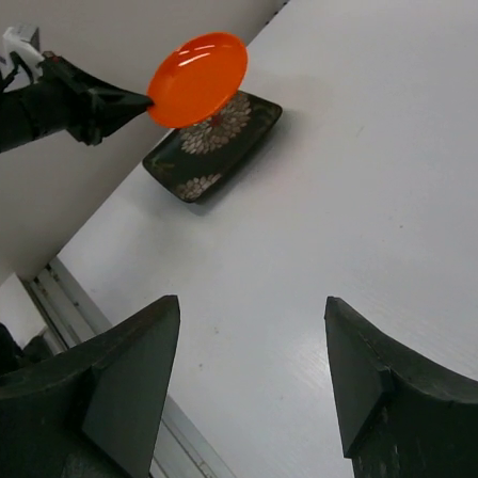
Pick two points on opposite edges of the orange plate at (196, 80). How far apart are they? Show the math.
Physical size ≈ 14.9 cm
Edge pixels: (155, 121), (238, 38)
Size in pixels = √((238 - 155)² + (121 - 38)²) = 117 px
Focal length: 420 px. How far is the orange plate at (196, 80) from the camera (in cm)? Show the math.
Depth = focal length · physical size / size in pixels = 420 · 14.9 / 117 = 53.5 cm
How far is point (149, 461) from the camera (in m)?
0.116
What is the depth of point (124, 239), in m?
0.633
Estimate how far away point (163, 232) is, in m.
0.595
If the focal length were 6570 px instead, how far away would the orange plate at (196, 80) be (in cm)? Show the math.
Depth = focal length · physical size / size in pixels = 6570 · 14.9 / 117 = 836.7 cm
